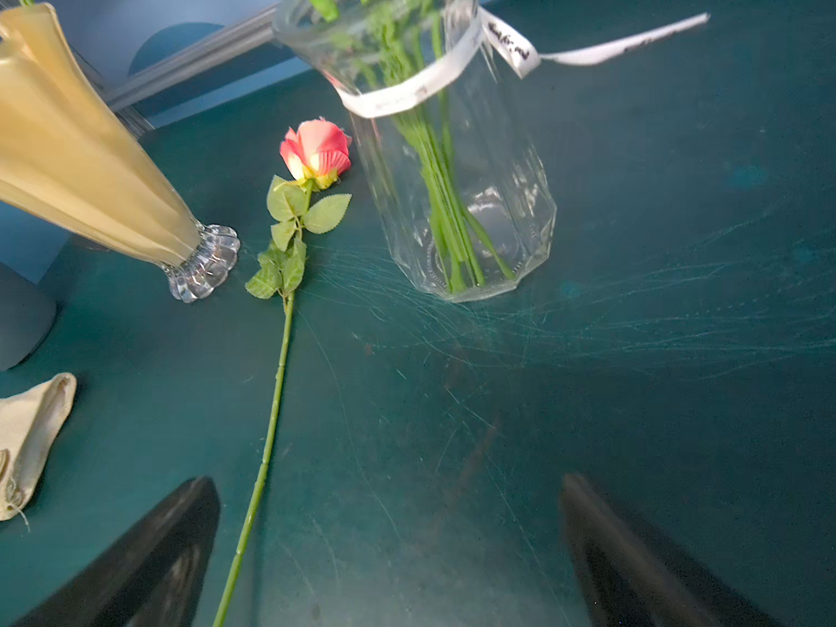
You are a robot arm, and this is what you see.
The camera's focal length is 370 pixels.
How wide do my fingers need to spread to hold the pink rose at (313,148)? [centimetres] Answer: 6.5
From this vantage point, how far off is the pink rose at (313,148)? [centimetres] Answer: 36.7
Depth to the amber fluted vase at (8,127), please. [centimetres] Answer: 24.6
